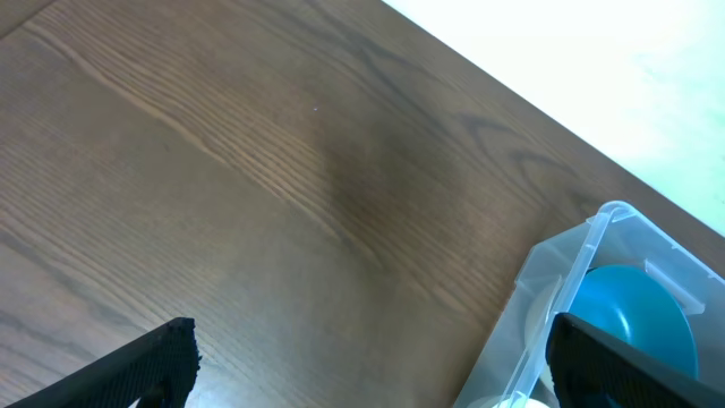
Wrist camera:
The gap from the gripper tips to the container at 617,238 is around 421 mm.
